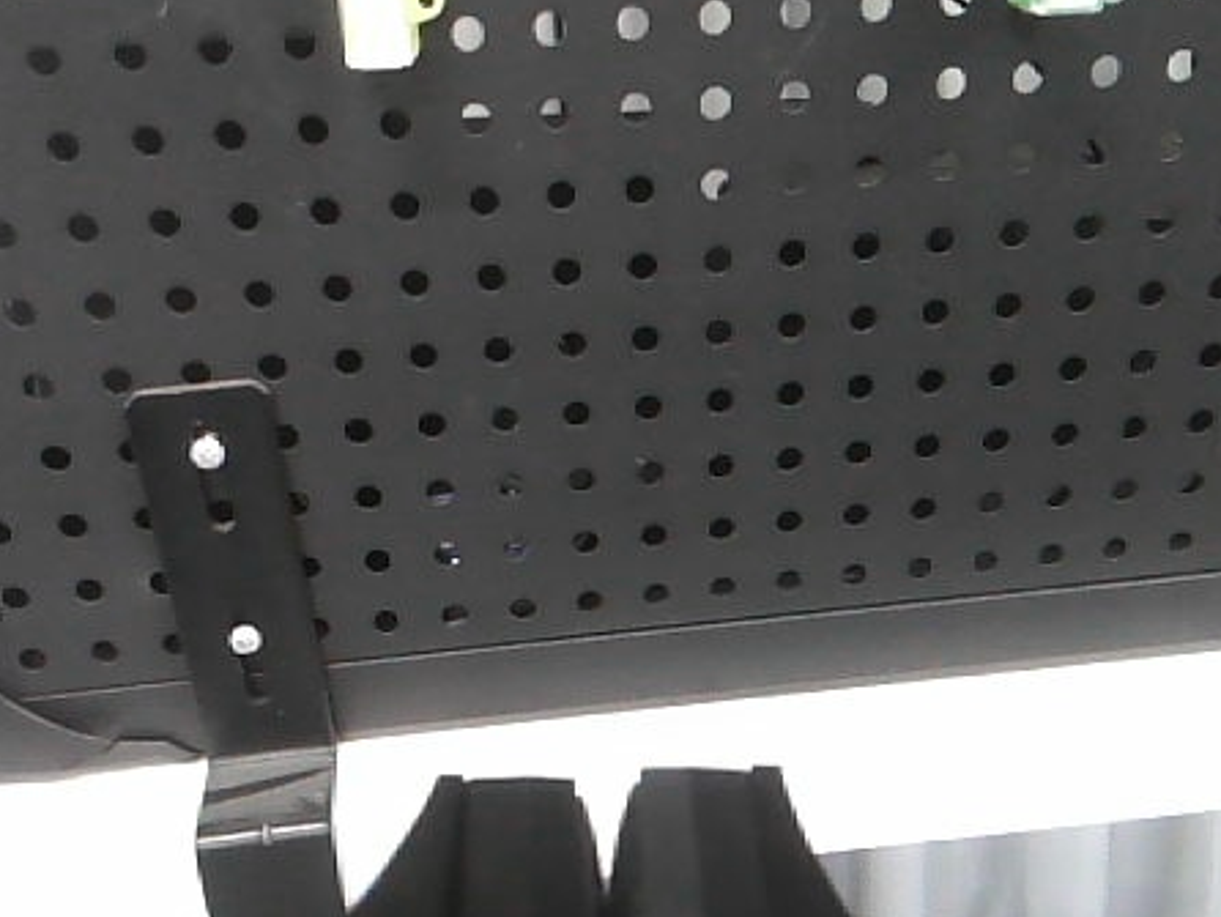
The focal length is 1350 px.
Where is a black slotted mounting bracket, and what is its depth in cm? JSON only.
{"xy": [217, 510], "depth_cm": 30.1}
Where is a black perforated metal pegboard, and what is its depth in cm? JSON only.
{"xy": [759, 275], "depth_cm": 28.9}
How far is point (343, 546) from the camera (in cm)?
30.7
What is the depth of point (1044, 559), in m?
0.330
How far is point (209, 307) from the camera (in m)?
0.280
